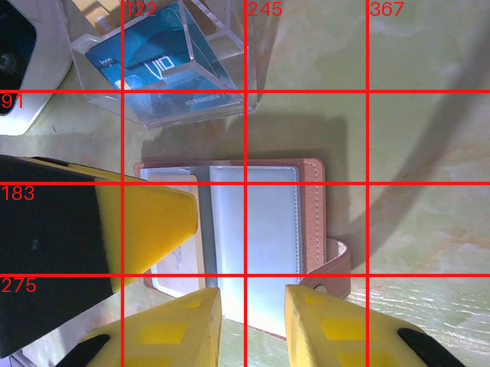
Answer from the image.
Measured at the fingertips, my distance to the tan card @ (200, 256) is 10.6 centimeters.
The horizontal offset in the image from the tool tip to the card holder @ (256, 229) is 0.4 centimeters to the right.
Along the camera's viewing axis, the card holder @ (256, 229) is 16.6 centimeters out.
